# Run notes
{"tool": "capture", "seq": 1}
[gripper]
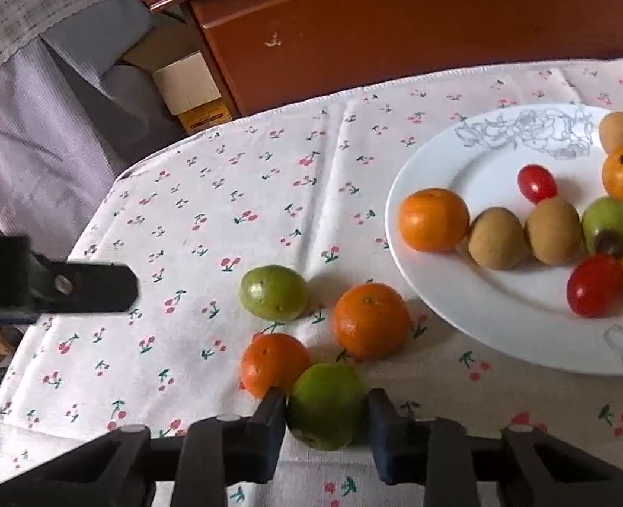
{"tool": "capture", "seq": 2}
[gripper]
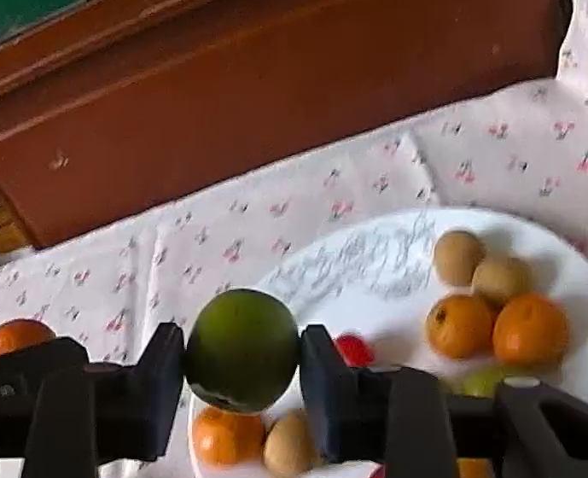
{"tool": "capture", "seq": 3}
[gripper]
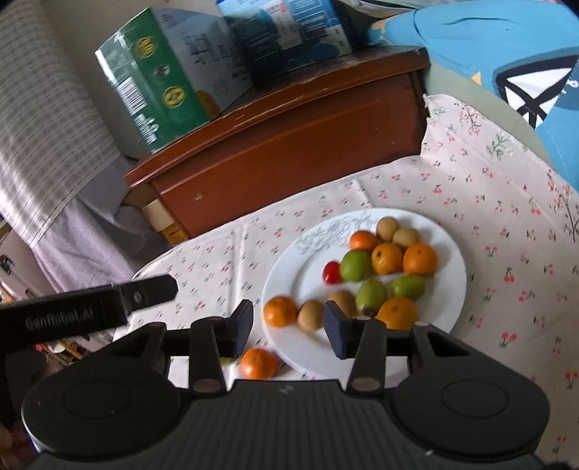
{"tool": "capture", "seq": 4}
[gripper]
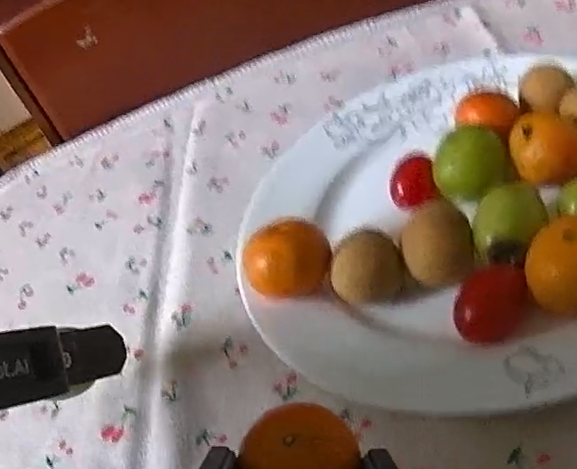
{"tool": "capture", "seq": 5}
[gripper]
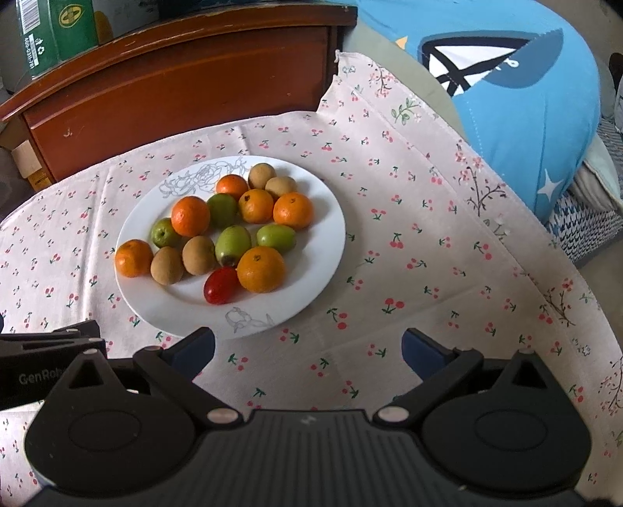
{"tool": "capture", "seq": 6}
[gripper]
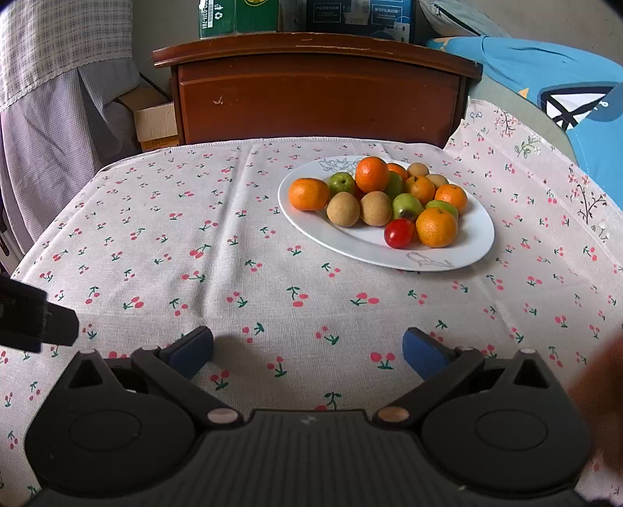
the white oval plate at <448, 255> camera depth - 195 millimeters
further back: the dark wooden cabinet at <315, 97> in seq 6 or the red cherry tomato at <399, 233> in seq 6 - The dark wooden cabinet
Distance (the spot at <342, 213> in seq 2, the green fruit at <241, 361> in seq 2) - 265 millimeters
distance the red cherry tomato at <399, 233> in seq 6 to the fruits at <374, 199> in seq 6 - 37 millimeters
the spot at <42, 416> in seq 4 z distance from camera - 275 millimeters
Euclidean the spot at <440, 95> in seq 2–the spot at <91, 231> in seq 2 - 280 millimeters
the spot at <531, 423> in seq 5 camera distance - 42 millimeters
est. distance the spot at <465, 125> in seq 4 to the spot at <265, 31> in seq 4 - 203 millimeters
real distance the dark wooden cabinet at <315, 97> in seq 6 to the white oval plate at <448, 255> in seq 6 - 303 millimeters
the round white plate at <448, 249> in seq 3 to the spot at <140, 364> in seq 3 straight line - 258 millimeters
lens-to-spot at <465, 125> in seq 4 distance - 260 millimeters
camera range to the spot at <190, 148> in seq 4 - 391 millimeters
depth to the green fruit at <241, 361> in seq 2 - 135 millimeters
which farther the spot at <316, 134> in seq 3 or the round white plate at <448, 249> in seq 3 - The spot at <316, 134> in seq 3
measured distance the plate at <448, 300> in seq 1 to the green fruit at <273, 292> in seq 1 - 80 millimeters
